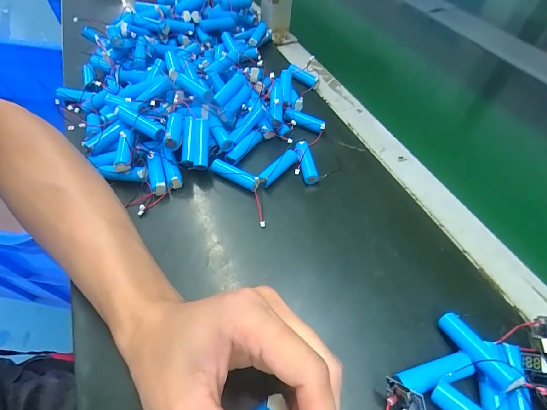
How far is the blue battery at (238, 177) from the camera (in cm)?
29.2
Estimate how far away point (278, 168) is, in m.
0.291
